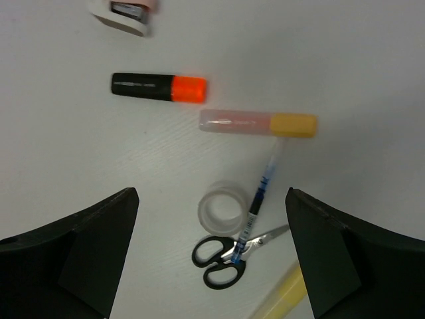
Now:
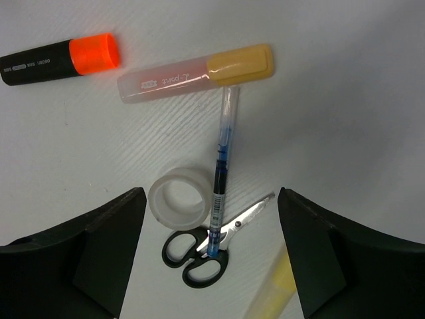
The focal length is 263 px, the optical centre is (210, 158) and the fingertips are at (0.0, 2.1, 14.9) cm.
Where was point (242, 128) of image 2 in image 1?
[283, 169]
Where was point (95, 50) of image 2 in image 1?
[190, 88]
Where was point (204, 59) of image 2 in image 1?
[269, 114]
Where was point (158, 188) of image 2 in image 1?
[208, 199]
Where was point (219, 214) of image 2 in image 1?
[249, 230]
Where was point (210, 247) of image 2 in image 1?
[235, 255]
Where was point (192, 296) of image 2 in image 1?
[206, 295]
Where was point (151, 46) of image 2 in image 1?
[231, 95]
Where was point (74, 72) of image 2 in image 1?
[169, 98]
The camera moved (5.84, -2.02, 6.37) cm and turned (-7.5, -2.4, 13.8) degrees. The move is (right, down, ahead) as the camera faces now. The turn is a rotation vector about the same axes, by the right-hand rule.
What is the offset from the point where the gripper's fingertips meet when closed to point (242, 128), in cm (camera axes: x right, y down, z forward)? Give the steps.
Match in image 1: (283, 169)
Lens distortion: small
With the camera's turn undone = (283, 169) rotated by (7.5, 2.4, -13.8) degrees = (292, 115)
Disparity in x = 292 - 242 = 50 px
Pixels from centre = 292 - 210 = 82 px
Depth = (focal length * move right - pixels from centre * move ahead) / disparity = (263 * 5.84 - 82 * 6.37) / 50 = (1535.92 - 522.34) / 50 = 1013.58 / 50 = 20.3 cm
Right of the camera = (x - centre x) * depth / focal length = (242 - 210) * 20.3 / 263 = 2.5 cm
Down from the camera = (y - centre y) * depth / focal length = (128 - 158) * 20.3 / 263 = -2.3 cm
Offset = (right, down, depth) - fingertips = (2.5, -2.3, 20.3) - (0.0, 2.1, 14.9) = (2.5, -4.4, 5.4) cm
Between the fingers? no
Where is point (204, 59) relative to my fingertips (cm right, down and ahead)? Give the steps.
Match in image 1: (269, 114)
Lens distortion: small
With the camera's turn undone = (269, 114) rotated by (7.5, 2.4, -13.8) degrees = (266, 62)
Disparity in x = 266 - 204 = 62 px
Pixels from centre = 266 - 210 = 56 px
Depth = (focal length * move right - pixels from centre * move ahead) / disparity = (263 * 5.84 - 56 * 6.37) / 62 = (1535.92 - 356.72) / 62 = 1179.2 / 62 = 19.0 cm
Right of the camera = (x - centre x) * depth / focal length = (204 - 210) * 19.0 / 263 = -0.4 cm
Down from the camera = (y - centre y) * depth / focal length = (59 - 158) * 19.0 / 263 = -7.2 cm
Offset = (right, down, depth) - fingertips = (-0.4, -7.2, 19.0) - (0.0, 2.1, 14.9) = (-0.4, -9.3, 4.1) cm
Between the fingers? no
